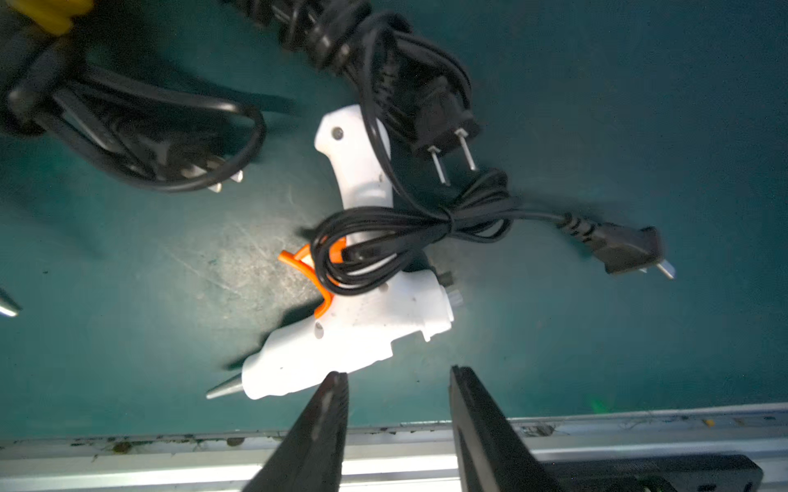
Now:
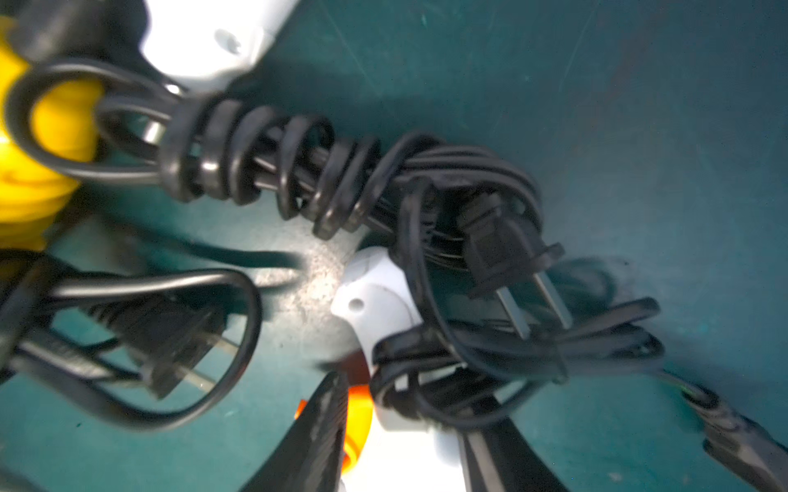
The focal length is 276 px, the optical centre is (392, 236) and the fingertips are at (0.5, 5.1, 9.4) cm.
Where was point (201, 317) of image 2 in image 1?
[206, 135]
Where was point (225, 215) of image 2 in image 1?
[233, 57]
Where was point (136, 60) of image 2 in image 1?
out of view
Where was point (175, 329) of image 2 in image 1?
[183, 137]
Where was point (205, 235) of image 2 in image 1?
[212, 74]
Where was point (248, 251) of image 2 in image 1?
[250, 93]
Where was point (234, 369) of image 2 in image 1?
[239, 158]
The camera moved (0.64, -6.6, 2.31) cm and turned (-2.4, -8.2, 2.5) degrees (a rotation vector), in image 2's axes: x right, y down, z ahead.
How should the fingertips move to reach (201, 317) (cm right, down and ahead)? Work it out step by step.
Same point in image 1: (206, 135)
Lens distortion: small
With the camera's turn undone = (206, 135) rotated by (2.4, 8.2, -2.5) degrees = (252, 137)
Shift in y = 137 − 317 = -180 px
Pixels from centre = 137 − 236 = -99 px
Depth = (focal length × move down − pixels from centre × move ahead) / shift = (276 × (-6.6) − (-99) × 2.31) / (-180) = (-1821.6 − (-228.69)) / (-180) = -1592.91 / (-180) = 8.8 cm
Right of the camera ≈ -6.1 cm
Down from the camera ≈ 2.4 cm
Offset = (right, down, depth) − fingertips = (-6.1, 2.4, 8.8) − (0.5, 5.1, 9.4) = (-6.6, -2.7, -0.6) cm
Is that point where the fingertips would close? no
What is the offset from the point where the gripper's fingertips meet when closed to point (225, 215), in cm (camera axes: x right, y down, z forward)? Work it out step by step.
Same point in image 1: (233, 57)
Lens distortion: small, but non-square pixels can throw off triangulation
Depth by eye ≈ 9.8 cm
Right of the camera = (x − centre x) × depth / focal length = (225 − 392) × 9.8 / 276 = -5.9 cm
Down from the camera = (y − centre y) × depth / focal length = (215 − 236) × 9.8 / 276 = -0.7 cm
Offset = (right, down, depth) − fingertips = (-5.9, -0.7, 9.8) − (0.5, 5.1, 9.4) = (-6.4, -5.8, 0.4) cm
Is that point where the fingertips would close? no
